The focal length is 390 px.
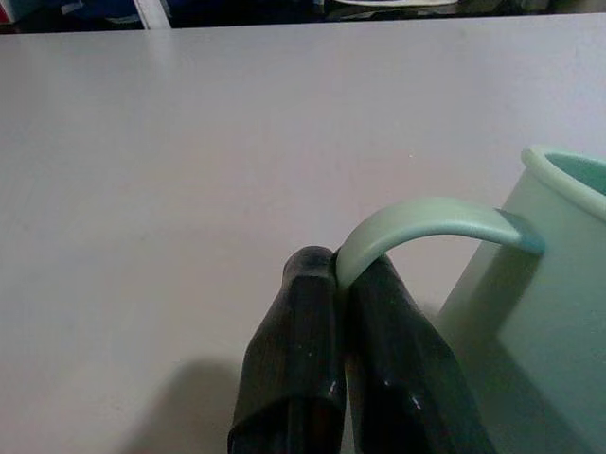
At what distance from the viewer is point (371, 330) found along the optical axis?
0.066m

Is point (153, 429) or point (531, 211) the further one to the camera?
point (153, 429)

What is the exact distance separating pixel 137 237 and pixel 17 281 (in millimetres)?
57

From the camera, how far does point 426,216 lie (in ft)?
0.262

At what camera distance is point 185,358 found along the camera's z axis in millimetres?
147

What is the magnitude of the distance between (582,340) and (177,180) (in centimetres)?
21.2

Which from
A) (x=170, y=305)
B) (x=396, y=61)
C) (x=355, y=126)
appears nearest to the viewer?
(x=170, y=305)

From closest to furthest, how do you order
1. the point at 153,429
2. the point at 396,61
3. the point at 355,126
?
the point at 153,429
the point at 355,126
the point at 396,61

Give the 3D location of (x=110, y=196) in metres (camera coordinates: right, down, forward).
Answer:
(-0.114, -0.017, 0.224)

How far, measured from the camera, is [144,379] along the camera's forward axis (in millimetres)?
142

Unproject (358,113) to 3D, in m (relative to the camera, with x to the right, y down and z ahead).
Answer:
(0.037, -0.081, 0.280)

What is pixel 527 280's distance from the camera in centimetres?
8.1

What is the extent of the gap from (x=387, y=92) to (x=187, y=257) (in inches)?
8.07

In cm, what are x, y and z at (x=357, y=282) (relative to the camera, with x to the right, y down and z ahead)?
(1.0, 1.1, 7.7)

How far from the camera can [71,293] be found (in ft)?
0.574

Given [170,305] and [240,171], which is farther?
[240,171]

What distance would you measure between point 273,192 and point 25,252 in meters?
0.131

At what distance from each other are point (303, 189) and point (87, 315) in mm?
123

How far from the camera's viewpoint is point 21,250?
0.646 ft

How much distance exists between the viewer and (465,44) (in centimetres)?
36.5

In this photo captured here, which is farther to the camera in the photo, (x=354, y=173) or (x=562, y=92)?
(x=562, y=92)

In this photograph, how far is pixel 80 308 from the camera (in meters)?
0.168

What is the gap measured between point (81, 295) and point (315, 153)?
15.0cm
